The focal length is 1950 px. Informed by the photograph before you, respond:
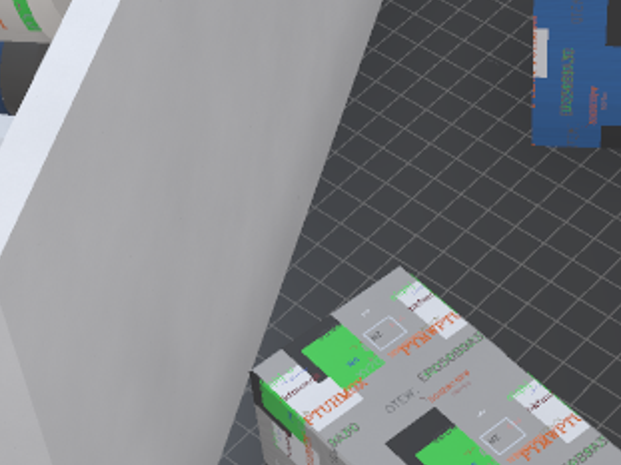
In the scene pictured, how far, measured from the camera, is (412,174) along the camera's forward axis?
76.5cm

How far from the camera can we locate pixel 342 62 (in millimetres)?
777

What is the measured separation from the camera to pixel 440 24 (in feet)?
2.687

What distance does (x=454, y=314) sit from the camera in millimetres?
588

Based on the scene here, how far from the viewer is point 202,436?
65.7 centimetres

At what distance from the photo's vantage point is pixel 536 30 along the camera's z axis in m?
0.722

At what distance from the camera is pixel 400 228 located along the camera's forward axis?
2.451 feet

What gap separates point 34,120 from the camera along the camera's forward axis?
0.489 meters

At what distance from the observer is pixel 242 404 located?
698 mm
